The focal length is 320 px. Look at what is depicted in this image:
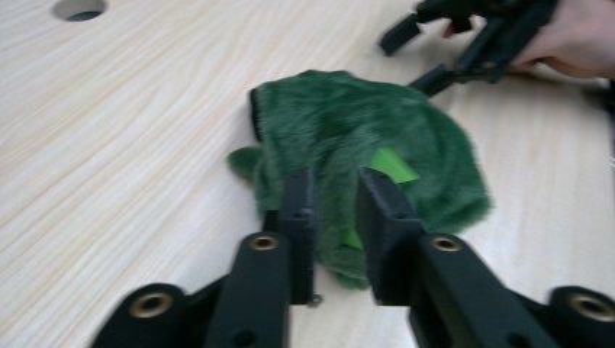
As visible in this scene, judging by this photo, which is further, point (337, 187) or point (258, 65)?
point (258, 65)

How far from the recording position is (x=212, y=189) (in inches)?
8.62

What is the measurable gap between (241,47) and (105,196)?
0.603ft

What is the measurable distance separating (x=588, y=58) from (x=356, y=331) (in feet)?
0.953

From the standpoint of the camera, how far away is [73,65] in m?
0.271

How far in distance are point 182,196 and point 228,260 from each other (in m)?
0.056

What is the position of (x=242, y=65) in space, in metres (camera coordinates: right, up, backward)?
(-0.060, 0.101, -0.292)

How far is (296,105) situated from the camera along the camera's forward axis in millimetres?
192

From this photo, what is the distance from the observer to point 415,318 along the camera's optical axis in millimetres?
74

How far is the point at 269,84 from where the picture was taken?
0.205 meters

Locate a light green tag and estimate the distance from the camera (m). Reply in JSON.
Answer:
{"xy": [392, 166], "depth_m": 0.138}

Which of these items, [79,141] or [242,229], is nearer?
[242,229]

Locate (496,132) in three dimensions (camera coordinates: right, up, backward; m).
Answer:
(0.167, 0.037, -0.276)

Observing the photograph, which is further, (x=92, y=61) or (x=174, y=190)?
(x=92, y=61)

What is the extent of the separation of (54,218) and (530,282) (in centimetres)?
30.9

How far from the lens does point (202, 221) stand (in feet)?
0.675

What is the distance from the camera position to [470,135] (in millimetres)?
272

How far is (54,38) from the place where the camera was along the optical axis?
288 mm
